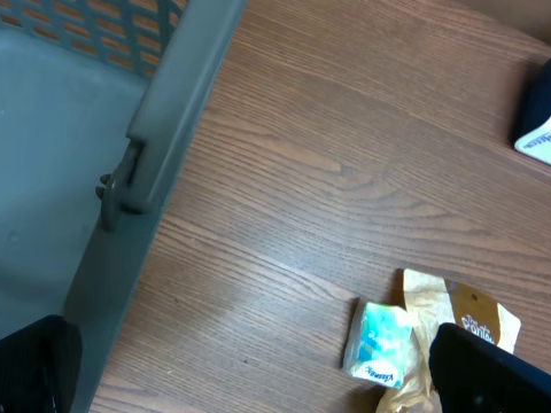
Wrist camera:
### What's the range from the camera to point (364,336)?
~0.360 metres

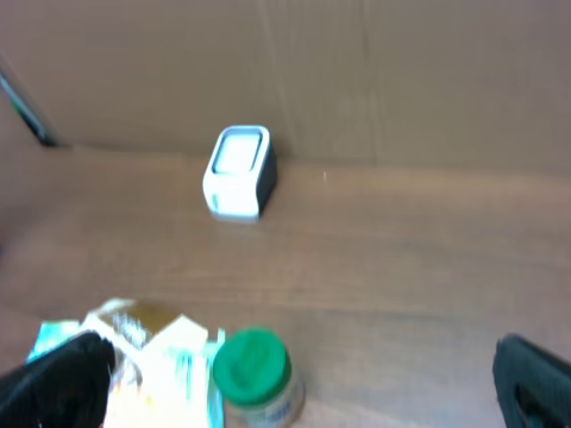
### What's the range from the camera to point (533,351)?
~0.079 metres

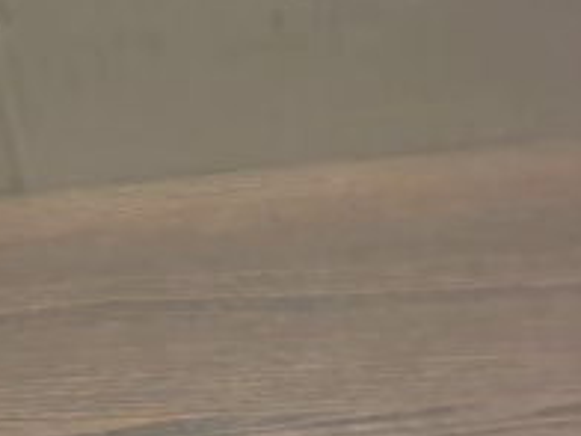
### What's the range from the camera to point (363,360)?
~0.443 metres

